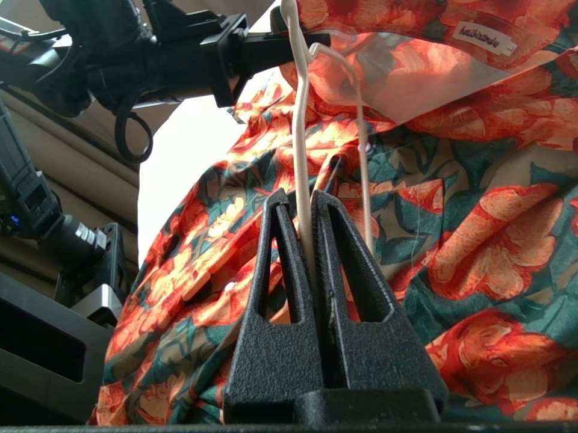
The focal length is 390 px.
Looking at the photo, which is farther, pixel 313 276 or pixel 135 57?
pixel 135 57

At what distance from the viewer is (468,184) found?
286mm

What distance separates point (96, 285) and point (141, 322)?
23.5cm

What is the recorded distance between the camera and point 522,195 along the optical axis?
0.242m

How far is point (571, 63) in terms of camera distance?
21.3 centimetres

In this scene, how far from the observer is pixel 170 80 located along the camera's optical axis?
12.79 inches

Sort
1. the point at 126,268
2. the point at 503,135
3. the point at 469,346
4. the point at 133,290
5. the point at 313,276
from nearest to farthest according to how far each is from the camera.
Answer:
the point at 313,276, the point at 469,346, the point at 503,135, the point at 133,290, the point at 126,268

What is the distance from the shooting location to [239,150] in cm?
55.9

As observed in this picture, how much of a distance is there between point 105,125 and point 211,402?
138.7 cm

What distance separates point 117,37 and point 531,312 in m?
0.355

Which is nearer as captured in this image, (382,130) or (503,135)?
(503,135)

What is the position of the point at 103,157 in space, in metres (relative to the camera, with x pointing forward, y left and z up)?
(1.460, 0.710, 0.227)

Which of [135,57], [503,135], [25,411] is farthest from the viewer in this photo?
[25,411]

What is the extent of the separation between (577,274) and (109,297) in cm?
61.4

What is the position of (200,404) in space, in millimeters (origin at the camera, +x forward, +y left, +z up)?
(331, 77, -163)

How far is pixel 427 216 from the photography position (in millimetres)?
300

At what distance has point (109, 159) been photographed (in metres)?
1.471

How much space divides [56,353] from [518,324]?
51.1cm

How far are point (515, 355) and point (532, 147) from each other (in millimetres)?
137

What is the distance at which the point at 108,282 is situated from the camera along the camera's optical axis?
651 millimetres

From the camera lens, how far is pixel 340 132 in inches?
16.97

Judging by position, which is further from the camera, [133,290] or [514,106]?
[133,290]

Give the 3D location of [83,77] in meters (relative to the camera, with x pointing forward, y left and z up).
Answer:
(0.341, 0.184, 0.125)
